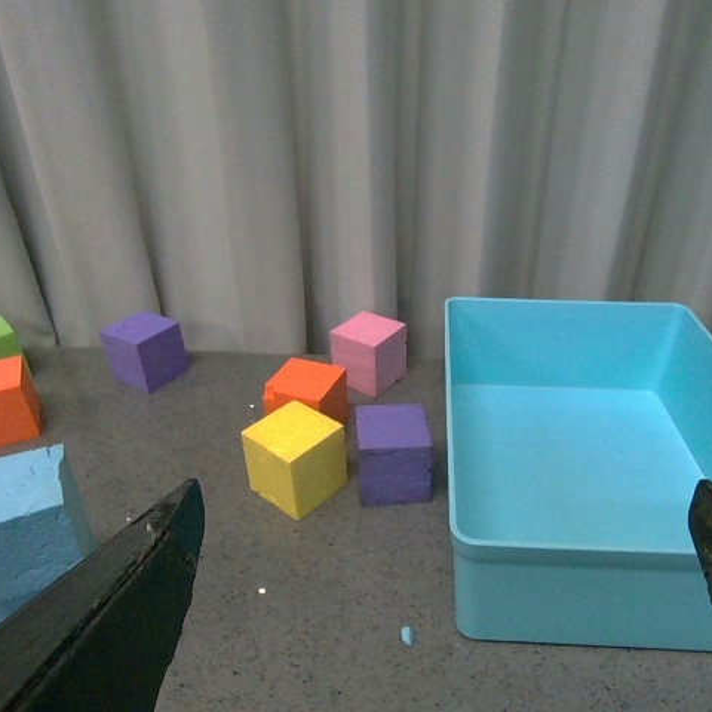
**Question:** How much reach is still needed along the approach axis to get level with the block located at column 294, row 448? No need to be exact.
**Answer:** 29 cm.

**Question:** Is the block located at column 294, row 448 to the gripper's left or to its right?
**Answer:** Left.

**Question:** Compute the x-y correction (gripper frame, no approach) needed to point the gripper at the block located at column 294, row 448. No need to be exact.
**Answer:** Left: 8 cm, down: 22 cm.

